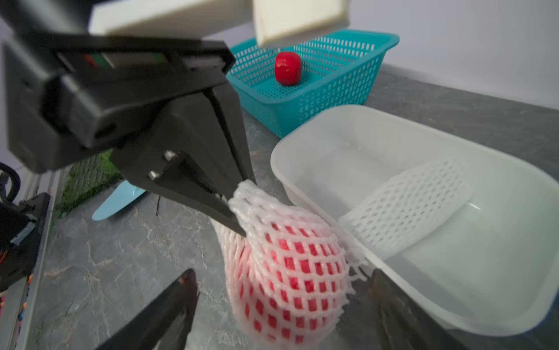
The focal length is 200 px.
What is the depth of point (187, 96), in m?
0.083
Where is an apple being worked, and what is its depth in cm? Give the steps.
Pixel: (288, 71)
Opposite edges: (275, 67), (301, 69)
Size in the image = sqrt((301 - 275)**2 + (69 - 67)**2) = 26 px
True size ~ 6.3 cm
Distance from the camera = focal length * true size / size in the image = 200 * 6.3 / 26 = 48.5 cm
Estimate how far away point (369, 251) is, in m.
0.152
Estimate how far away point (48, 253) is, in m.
0.303
